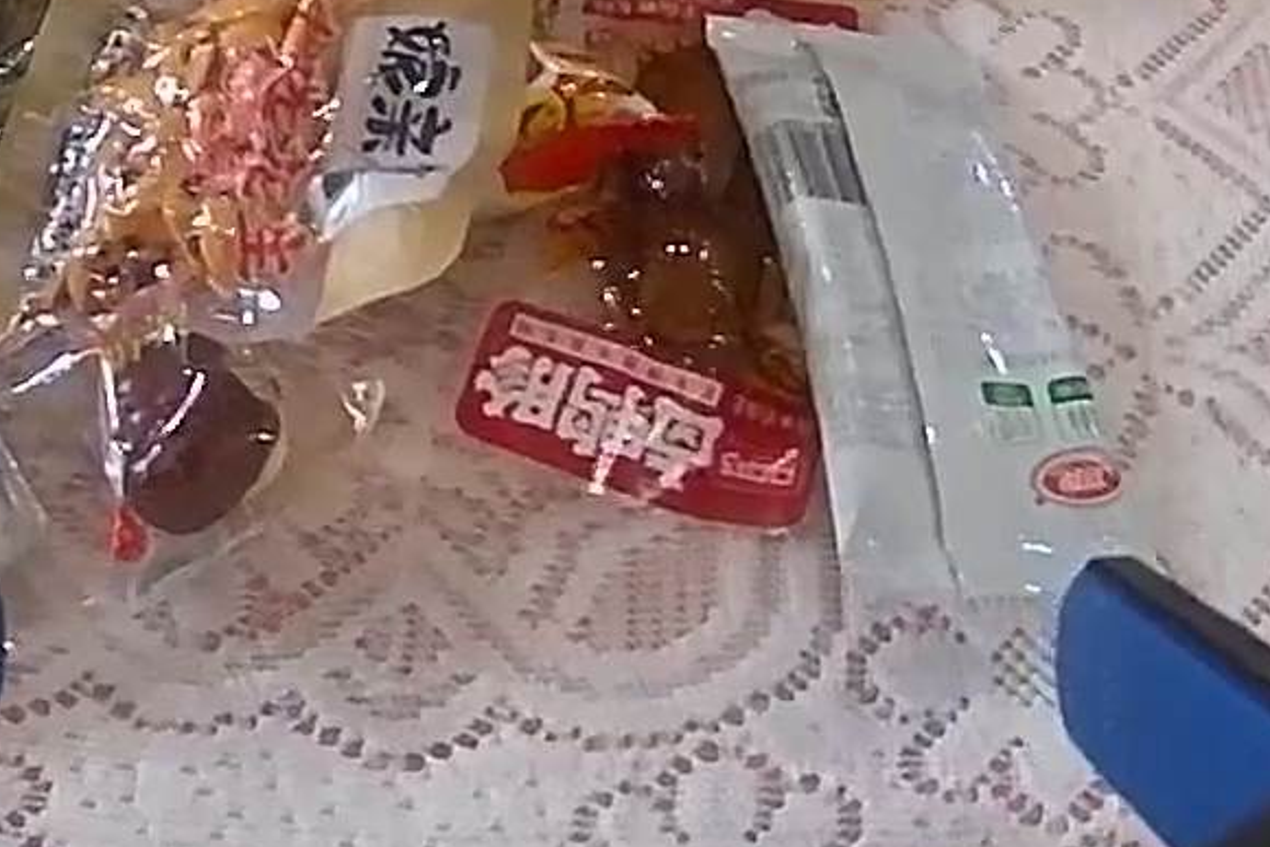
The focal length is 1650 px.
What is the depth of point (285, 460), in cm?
30.2
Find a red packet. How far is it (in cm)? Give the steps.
Location: (640, 427)
Endpoints: (616, 493), (666, 362)
Size in the image = √((666 − 616)² + (493 − 362)²) = 140 px
True size ≈ 2.6 cm
Distance from the camera = focal length × true size ÷ size in the image = 1650 × 2.6 ÷ 140 = 30.6 cm
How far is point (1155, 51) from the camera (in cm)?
36.3
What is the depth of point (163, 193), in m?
0.290
